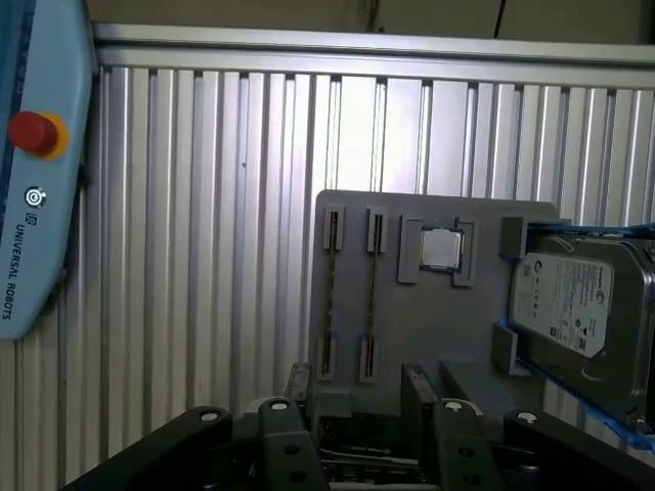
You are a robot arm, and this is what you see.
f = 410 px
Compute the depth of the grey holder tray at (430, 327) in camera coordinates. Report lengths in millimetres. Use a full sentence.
The range from the camera to the grey holder tray at (430, 327) is 351 millimetres.
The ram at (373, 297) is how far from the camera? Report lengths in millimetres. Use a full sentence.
Relative to the camera, the ram at (373, 297) sits at a depth of 347 millimetres.
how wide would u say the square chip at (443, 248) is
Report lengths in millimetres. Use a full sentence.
The square chip at (443, 248) is roughly 33 millimetres across.
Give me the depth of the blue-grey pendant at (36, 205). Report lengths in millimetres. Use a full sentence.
In this image, the depth of the blue-grey pendant at (36, 205) is roughly 319 millimetres.
